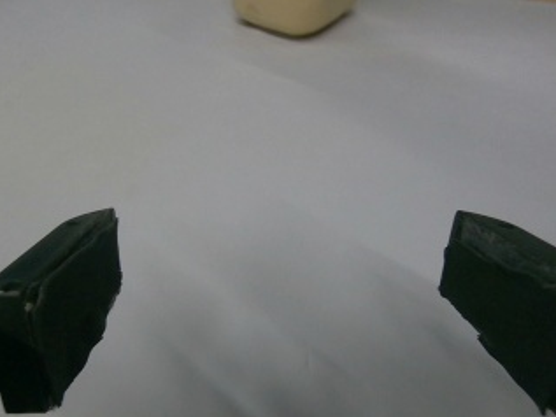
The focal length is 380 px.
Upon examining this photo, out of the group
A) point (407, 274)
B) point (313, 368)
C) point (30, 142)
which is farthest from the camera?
point (30, 142)

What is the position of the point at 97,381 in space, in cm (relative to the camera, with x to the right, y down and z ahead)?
(-6.1, 5.9, 12.4)

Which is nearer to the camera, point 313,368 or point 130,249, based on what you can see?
point 313,368

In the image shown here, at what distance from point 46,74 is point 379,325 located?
10.88 inches

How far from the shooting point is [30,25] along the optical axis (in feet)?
1.06

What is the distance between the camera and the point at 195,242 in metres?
0.16

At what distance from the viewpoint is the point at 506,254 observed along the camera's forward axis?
7.7 cm

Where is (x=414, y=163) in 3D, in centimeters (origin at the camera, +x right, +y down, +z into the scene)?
(6.7, -2.2, 19.6)

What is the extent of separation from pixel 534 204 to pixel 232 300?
138 millimetres

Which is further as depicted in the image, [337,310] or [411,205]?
[411,205]

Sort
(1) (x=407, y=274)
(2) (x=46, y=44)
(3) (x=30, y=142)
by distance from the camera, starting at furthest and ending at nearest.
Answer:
(2) (x=46, y=44) → (3) (x=30, y=142) → (1) (x=407, y=274)

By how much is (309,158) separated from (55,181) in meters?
0.13

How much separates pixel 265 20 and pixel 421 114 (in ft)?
0.46

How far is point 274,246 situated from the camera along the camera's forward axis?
0.16 metres

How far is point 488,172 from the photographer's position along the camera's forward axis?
19.1cm

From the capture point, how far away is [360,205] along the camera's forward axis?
6.96 inches

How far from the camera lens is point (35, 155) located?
0.663 ft

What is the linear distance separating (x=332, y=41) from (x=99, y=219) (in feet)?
0.83

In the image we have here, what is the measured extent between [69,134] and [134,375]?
15.4cm

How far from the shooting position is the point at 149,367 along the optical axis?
12.7 cm

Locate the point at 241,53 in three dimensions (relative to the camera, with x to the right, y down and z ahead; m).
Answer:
(-0.027, -0.114, 0.277)

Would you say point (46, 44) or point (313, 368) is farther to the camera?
point (46, 44)

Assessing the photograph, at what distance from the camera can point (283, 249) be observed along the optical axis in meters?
0.16
